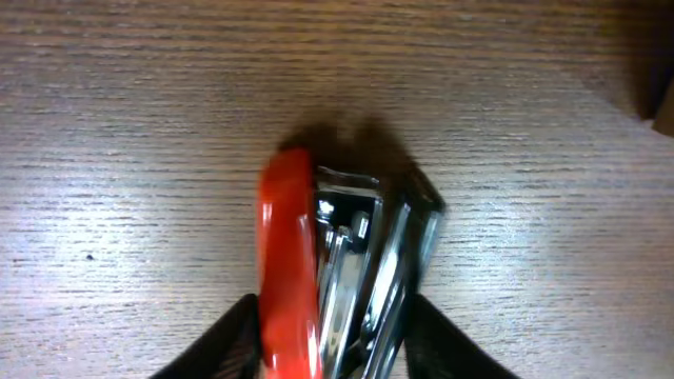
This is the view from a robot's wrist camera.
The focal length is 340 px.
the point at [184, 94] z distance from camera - 7.9 cm.
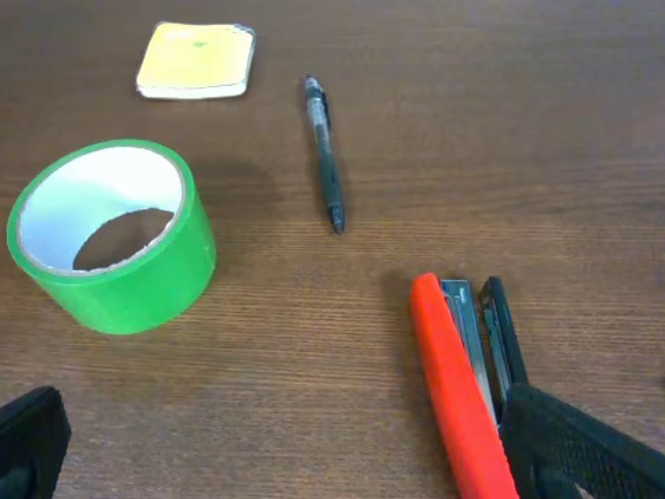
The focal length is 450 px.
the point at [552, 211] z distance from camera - 26.2 cm.
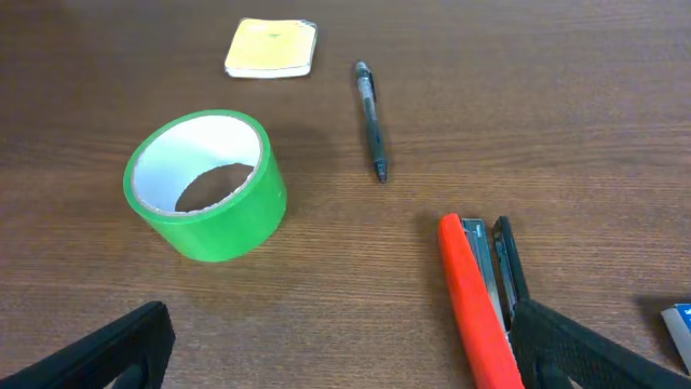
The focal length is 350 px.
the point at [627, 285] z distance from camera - 19.8 cm.
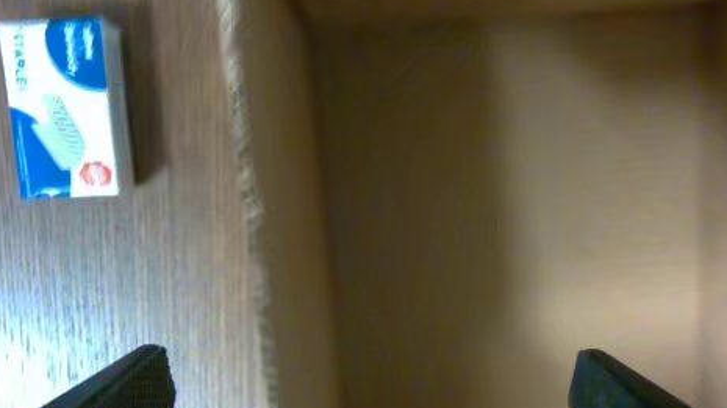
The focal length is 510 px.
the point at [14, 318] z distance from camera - 17.4 cm.
